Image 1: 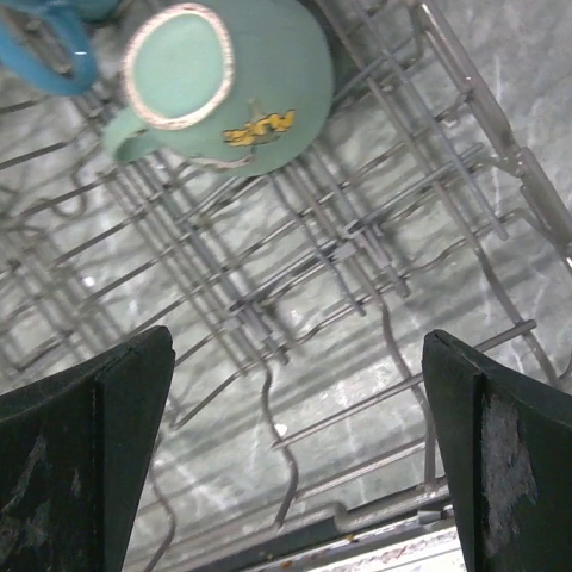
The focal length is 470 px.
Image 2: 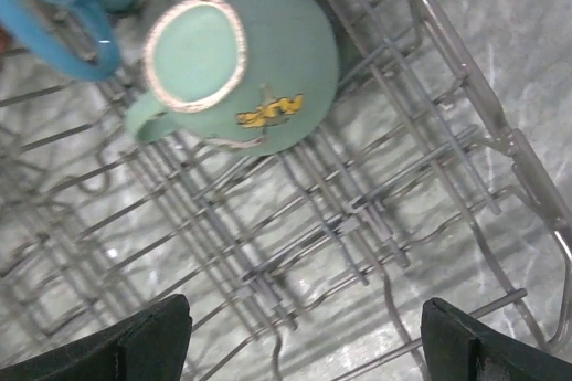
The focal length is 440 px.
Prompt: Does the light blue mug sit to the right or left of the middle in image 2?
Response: left

